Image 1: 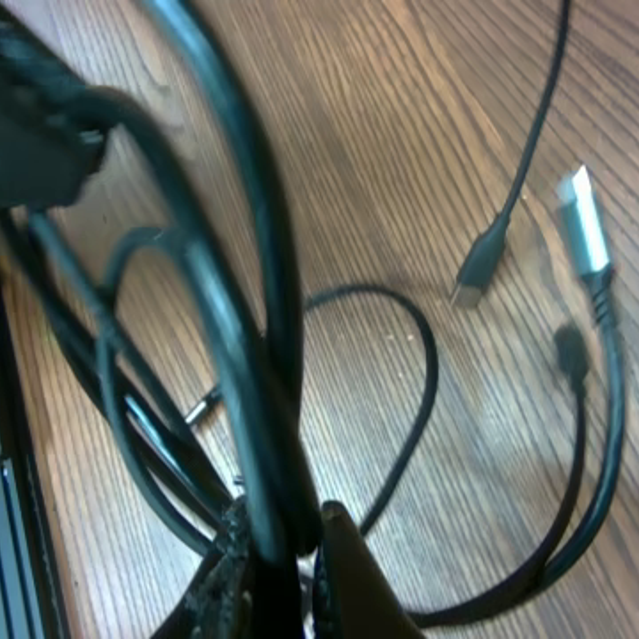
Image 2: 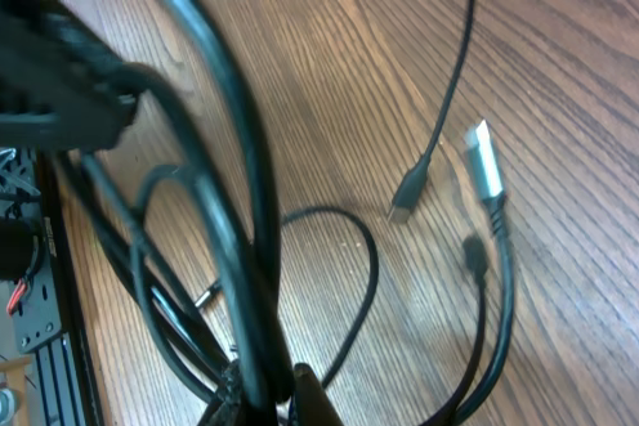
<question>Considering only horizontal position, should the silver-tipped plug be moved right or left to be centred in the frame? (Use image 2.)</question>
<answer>left</answer>
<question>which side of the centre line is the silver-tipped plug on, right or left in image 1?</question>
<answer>right</answer>
